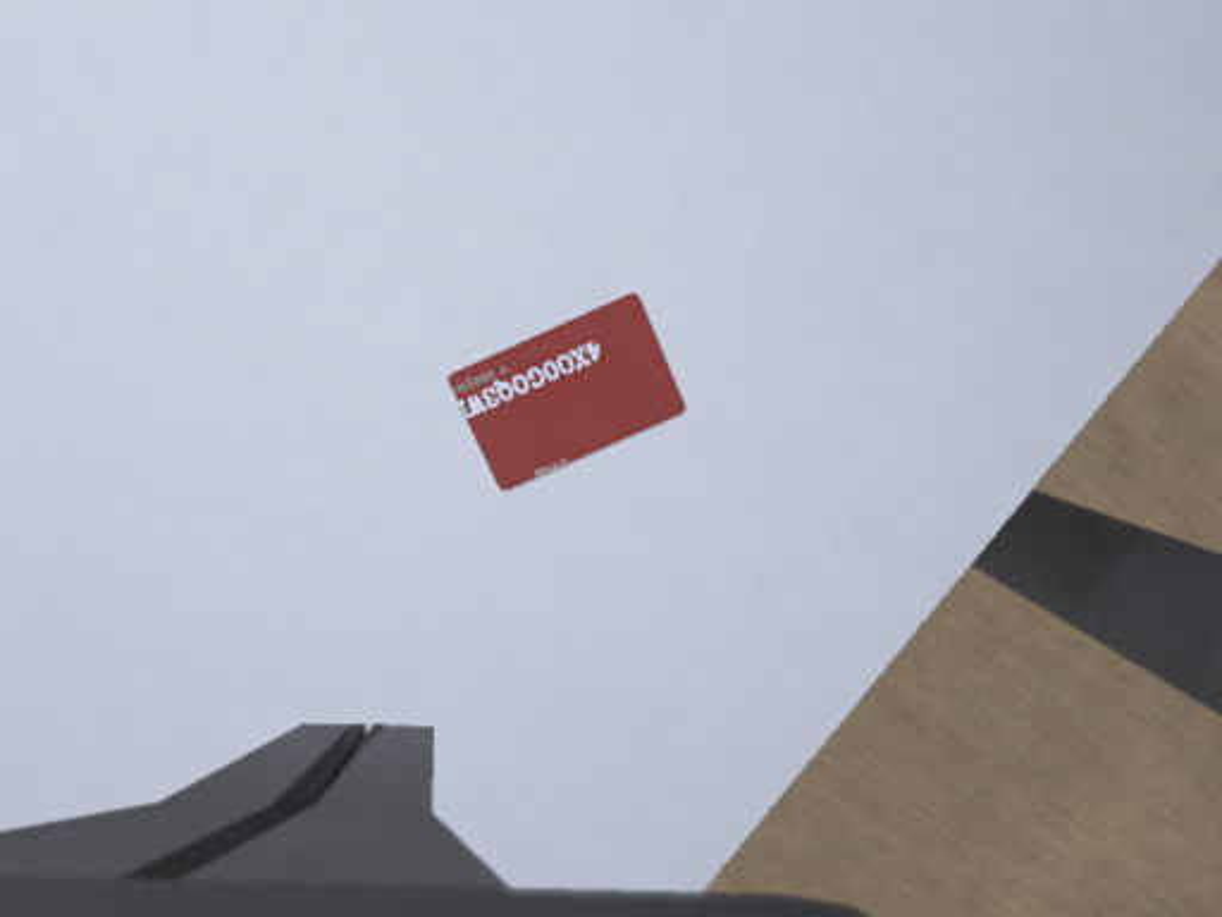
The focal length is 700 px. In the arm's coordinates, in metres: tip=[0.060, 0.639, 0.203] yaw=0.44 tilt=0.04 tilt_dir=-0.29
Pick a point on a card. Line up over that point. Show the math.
Card: at (566, 392)
Going straight down, the gripper lands at: (516, 470)
Error right in the image ≈ 0.020 m
Error up in the image ≈ 0.034 m
Image right, in the arm's axes = (cos(yaw), sin(yaw)) = (cos(0.44), sin(0.44)) = (0.905, 0.426)
Image up, in the arm's axes = (-sin(yaw), cos(yaw)) = (-0.426, 0.905)
Move = error right · image right + error up · image up = 0.020 · (0.905, 0.426) + 0.034 · (-0.426, 0.905) = (0.004, 0.039) m
New position = tip + move = (0.060, 0.639) + (0.004, 0.039) = (0.064, 0.678) m
Distance to move = √(0.004² + 0.039²) = 0.039 m
Lined up before the move (within 0.02 m)? 0.039 ≥ 0.02, so no
